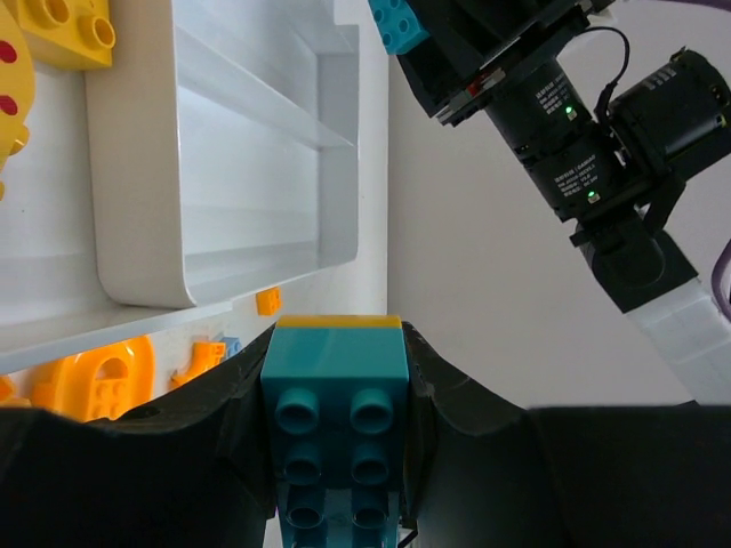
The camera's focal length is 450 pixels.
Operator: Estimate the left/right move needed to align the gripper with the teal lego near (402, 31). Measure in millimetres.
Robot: Right by 29 millimetres
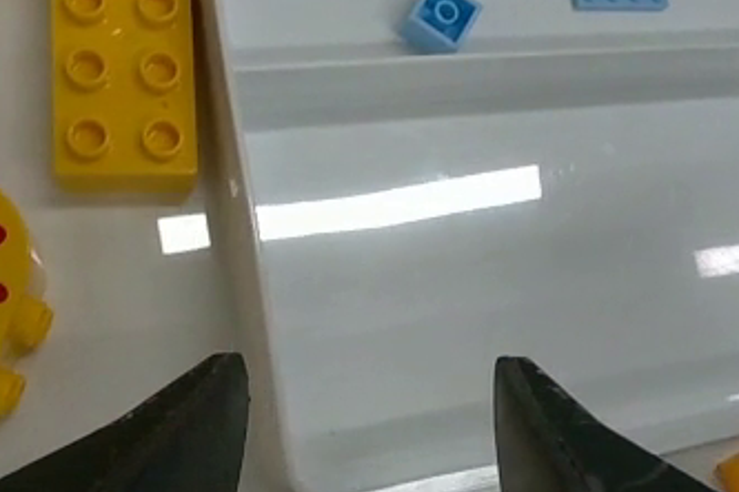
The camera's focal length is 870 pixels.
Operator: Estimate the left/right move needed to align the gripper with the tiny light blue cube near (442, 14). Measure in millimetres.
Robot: Right by 14 millimetres
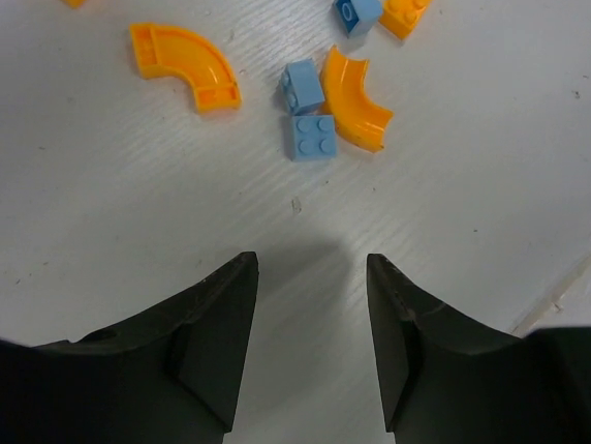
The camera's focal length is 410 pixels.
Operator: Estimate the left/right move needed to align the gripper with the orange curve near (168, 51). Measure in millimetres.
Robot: Left by 52 millimetres
